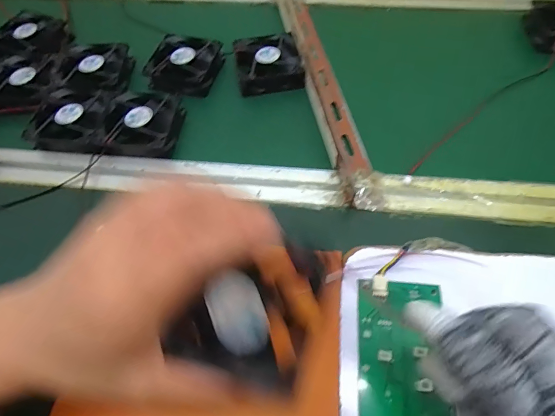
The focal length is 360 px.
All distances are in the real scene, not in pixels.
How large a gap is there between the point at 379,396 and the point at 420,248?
12.2 cm

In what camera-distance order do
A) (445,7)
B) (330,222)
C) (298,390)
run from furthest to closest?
(445,7) → (330,222) → (298,390)

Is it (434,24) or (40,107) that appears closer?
(40,107)

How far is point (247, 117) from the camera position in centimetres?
47.9

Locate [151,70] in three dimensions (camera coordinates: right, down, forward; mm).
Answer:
(-153, -168, 433)

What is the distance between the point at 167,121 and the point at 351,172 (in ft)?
0.675

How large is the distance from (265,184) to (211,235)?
0.222 m

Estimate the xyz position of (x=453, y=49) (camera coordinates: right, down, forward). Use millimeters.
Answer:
(257, -232, 521)

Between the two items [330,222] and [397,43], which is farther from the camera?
[397,43]

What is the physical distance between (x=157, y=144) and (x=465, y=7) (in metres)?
0.471

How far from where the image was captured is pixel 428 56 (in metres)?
0.530

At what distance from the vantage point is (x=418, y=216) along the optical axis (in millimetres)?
343

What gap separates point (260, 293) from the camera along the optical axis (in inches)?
6.89

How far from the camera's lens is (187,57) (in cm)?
44.5

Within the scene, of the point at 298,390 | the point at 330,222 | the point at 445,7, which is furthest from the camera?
the point at 445,7

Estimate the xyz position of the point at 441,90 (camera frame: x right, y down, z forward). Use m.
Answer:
(0.246, -0.176, 0.534)

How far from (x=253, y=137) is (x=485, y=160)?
1.133 feet

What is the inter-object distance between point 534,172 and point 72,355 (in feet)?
1.955

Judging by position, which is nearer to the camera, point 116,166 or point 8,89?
point 116,166

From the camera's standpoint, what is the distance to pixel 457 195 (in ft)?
1.161

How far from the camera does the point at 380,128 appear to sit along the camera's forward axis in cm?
55.6

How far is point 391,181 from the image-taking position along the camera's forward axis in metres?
0.362

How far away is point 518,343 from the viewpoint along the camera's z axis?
0.157 meters
